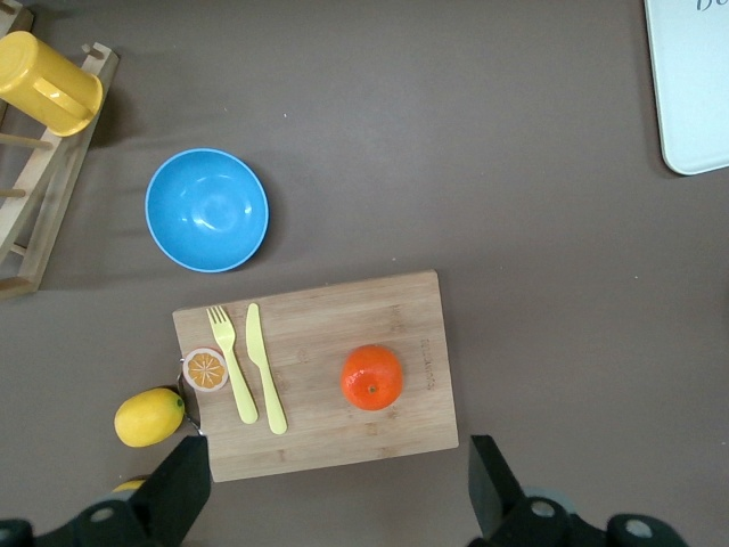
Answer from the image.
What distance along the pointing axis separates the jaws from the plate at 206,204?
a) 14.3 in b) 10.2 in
a) 14.3 in
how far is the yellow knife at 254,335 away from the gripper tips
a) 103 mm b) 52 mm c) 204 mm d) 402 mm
d) 402 mm
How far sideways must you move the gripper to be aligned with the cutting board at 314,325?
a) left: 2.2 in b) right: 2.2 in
a) left: 2.2 in
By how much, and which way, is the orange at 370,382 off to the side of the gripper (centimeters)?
right: 1.3 cm
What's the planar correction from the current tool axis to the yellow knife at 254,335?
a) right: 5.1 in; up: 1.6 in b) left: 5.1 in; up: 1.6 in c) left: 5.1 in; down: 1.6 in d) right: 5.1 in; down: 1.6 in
c) left: 5.1 in; down: 1.6 in
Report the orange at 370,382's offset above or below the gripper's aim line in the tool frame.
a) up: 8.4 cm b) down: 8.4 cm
b) down: 8.4 cm
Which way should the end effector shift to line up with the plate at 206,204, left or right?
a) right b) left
b) left
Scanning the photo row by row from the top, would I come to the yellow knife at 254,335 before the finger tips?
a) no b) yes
b) yes
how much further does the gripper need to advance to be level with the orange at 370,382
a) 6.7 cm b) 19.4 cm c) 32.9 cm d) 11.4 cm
c) 32.9 cm
